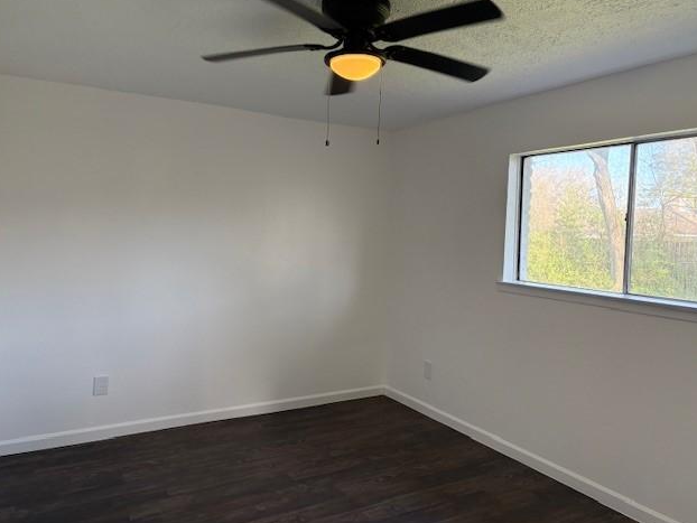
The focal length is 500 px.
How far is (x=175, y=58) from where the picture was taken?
2.56m

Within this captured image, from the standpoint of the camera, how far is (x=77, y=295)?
319 centimetres

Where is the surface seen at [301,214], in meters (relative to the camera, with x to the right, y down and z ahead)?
(-0.37, -0.37, 3.93)

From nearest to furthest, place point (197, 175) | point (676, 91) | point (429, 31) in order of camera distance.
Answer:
point (429, 31) → point (676, 91) → point (197, 175)

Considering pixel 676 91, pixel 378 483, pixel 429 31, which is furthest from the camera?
pixel 378 483

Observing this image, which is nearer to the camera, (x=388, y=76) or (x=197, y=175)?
(x=388, y=76)

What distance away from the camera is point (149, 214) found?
3.37 meters

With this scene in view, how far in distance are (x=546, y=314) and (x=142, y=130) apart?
284cm

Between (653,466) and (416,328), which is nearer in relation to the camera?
(653,466)

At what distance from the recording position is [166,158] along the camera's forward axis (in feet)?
11.2

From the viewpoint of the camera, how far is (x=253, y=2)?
74.2 inches

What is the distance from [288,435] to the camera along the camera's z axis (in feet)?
11.3

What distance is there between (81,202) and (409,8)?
239 centimetres

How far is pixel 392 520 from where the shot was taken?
2481mm

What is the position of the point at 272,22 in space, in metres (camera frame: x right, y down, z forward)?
(-0.31, -0.99, 2.06)

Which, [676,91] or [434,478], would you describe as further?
[434,478]

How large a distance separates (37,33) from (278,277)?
2153mm

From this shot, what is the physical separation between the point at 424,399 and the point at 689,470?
6.28 feet

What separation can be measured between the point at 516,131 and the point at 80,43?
249 centimetres

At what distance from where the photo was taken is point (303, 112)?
11.9 ft

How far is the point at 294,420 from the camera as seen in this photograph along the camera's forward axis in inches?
147

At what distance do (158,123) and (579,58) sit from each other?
8.49 feet

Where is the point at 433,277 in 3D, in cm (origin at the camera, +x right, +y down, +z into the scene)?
(66, 12, 386)
